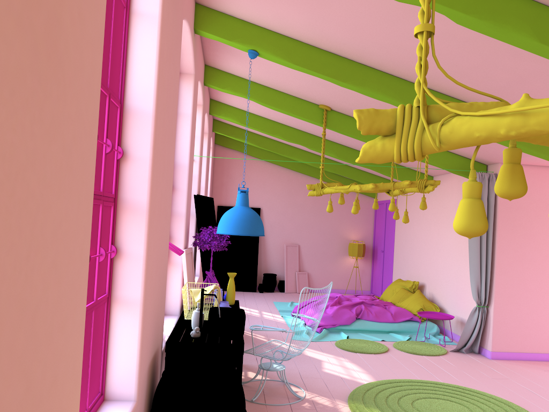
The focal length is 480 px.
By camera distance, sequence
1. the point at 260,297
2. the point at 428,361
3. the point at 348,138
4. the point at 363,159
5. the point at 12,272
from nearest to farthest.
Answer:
the point at 12,272
the point at 363,159
the point at 428,361
the point at 348,138
the point at 260,297

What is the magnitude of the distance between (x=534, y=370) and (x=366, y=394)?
9.78 ft

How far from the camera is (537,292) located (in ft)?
23.5

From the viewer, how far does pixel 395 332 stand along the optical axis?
8423 millimetres

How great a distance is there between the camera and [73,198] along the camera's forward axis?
1.49 metres

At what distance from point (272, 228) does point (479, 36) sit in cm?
928

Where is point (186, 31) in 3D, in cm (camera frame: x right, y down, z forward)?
(-89, -181, 477)

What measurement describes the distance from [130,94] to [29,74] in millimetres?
1892

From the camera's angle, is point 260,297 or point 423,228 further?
point 260,297

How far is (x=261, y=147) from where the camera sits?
11.0 meters

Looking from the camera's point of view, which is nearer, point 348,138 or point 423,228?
point 348,138

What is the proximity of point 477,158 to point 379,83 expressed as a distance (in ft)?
9.54

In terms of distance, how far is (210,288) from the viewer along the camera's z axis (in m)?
4.85

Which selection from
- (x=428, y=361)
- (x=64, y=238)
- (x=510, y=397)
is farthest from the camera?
(x=428, y=361)

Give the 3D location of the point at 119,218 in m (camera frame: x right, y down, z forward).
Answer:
(-0.95, 0.04, 2.92)

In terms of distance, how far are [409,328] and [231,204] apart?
6033 mm

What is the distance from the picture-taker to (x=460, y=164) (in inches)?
292

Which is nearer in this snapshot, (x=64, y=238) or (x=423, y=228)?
(x=64, y=238)

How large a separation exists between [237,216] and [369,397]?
2369 millimetres

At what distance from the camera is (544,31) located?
3.25m

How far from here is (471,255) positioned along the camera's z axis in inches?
284

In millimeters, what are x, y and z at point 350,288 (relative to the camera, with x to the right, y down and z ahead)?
(2077, 2118, 13018)

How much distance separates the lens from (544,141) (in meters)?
1.70
